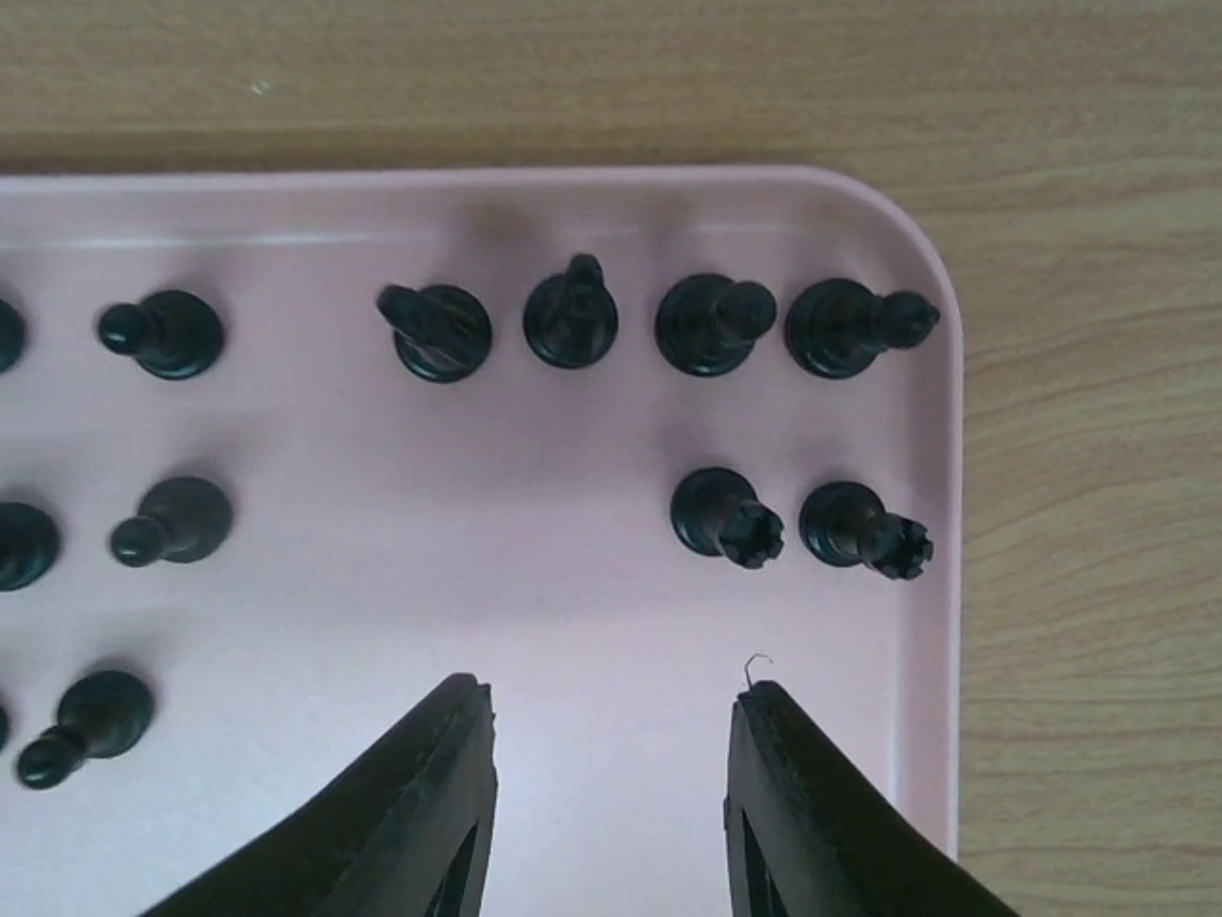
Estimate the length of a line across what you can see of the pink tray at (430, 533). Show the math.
Real span ≈ 16.8 cm
Edges: (65, 541), (959, 541)
Apparent span = 959 − 65 = 894 px
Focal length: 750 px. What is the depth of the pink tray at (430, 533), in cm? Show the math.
Depth = focal length × real span / apparent span = 750 × 16.8 / 894 = 14.1 cm
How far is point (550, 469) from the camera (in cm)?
14.5
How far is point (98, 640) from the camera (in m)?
0.137
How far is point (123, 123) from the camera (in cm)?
13.1
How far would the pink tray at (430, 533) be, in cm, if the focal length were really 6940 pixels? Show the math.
Depth = focal length × real span / apparent span = 6940 × 16.8 / 894 = 130.4 cm
